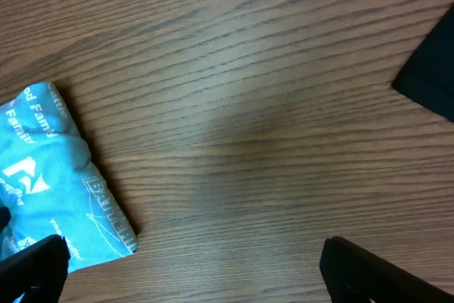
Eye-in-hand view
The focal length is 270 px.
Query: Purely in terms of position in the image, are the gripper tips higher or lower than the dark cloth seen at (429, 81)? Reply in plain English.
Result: In the image, the gripper tips appear lower than the dark cloth seen at (429, 81).
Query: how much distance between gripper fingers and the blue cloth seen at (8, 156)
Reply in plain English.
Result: Distance from the claw tips to the blue cloth seen at (8, 156) is estimated at 23.8 centimetres.
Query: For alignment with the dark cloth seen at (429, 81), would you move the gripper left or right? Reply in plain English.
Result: Aligning the TCP with the dark cloth seen at (429, 81) requires a shift to the right.
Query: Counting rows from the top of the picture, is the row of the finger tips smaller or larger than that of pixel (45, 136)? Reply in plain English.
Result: The row number is larger for the finger tips.
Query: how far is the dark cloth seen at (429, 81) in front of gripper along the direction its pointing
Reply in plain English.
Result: Measured along the approach axis, the fingertips are short of the dark cloth seen at (429, 81) by 15.4 centimetres.
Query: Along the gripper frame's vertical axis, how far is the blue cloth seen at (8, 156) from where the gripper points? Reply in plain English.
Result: The up/down offset of the blue cloth seen at (8, 156) from the tool axis, in gripper coordinates, is 4.0 centimetres down.
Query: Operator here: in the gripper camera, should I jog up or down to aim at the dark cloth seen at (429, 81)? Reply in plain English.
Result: As shown by the wrist cam, the gripper reaches the dark cloth seen at (429, 81) in aim by moving up.
